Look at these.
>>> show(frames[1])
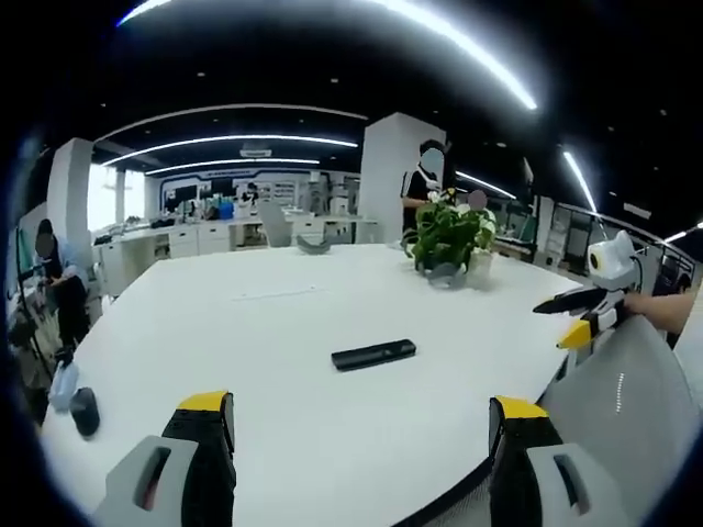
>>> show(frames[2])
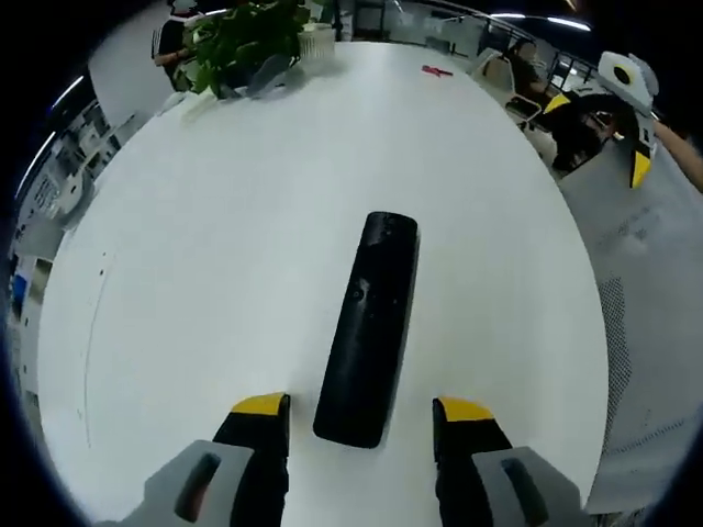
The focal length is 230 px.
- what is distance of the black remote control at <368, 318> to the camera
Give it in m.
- 0.136 m
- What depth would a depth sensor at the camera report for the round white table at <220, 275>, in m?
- 0.154 m
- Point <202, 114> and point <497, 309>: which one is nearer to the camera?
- Point <497, 309>
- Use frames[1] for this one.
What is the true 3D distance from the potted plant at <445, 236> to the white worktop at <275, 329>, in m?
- 0.676 m
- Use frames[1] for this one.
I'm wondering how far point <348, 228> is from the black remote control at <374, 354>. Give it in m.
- 2.912 m
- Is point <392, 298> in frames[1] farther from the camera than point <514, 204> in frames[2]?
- Yes
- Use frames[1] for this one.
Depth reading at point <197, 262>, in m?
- 0.809 m
